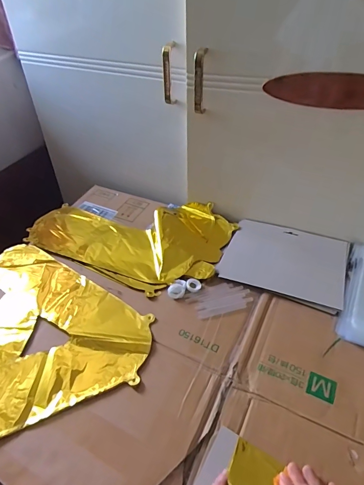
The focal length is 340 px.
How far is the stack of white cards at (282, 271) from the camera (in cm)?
61.2
